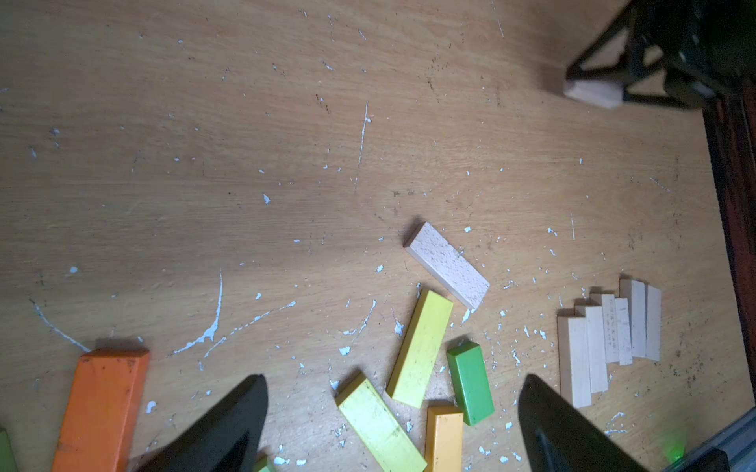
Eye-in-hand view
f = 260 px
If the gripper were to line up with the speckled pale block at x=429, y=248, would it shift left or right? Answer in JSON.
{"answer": "right"}
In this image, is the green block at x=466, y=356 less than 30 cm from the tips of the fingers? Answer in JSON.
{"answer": true}
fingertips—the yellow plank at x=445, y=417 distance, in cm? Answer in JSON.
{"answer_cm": 17.1}
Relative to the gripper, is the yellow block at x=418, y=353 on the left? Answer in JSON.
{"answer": false}
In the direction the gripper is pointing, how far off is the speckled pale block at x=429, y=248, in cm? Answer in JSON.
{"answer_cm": 15.0}
